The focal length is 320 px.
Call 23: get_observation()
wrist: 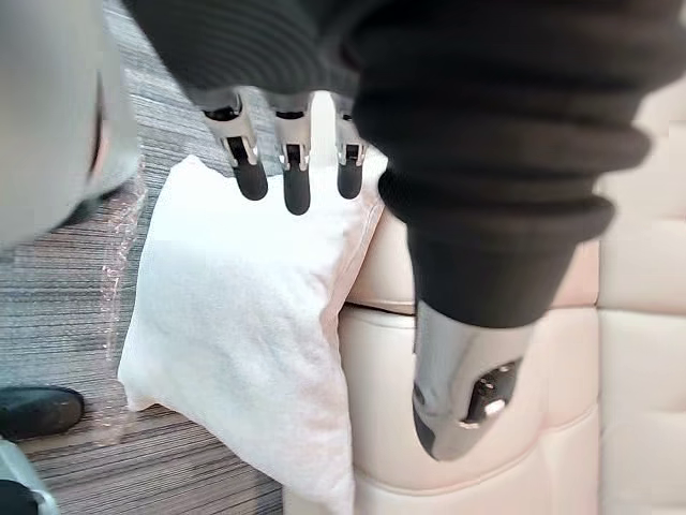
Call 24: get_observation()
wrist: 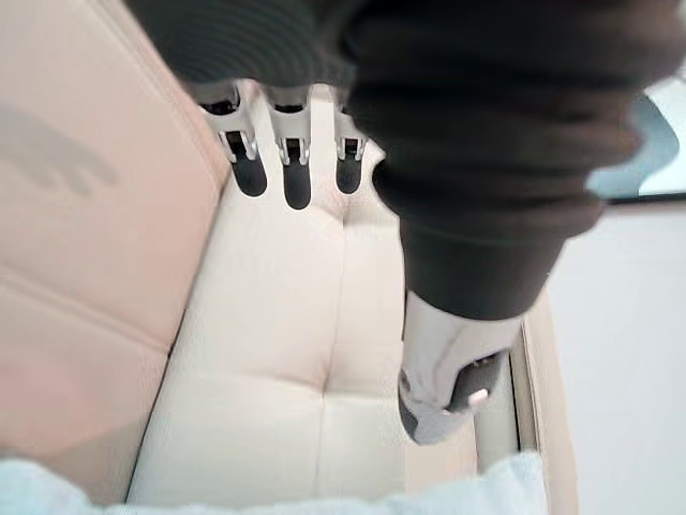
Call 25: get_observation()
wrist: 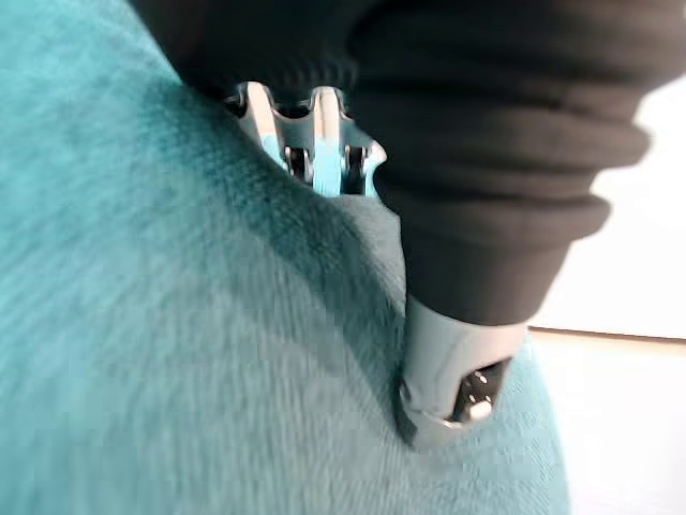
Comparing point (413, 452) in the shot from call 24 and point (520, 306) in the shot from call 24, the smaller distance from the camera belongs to point (520, 306) in the shot from call 24.
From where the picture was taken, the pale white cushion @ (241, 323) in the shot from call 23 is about 352 millimetres away.
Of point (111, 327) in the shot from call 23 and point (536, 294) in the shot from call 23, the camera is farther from point (111, 327) in the shot from call 23.
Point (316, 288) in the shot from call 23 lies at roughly 332 millimetres from the camera.
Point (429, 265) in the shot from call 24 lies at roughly 60 millimetres from the camera.
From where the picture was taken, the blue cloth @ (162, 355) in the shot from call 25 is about 63 millimetres away.
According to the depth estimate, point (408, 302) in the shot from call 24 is 73 millimetres from the camera.
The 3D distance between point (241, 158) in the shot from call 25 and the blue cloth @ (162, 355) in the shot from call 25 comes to 53 millimetres.
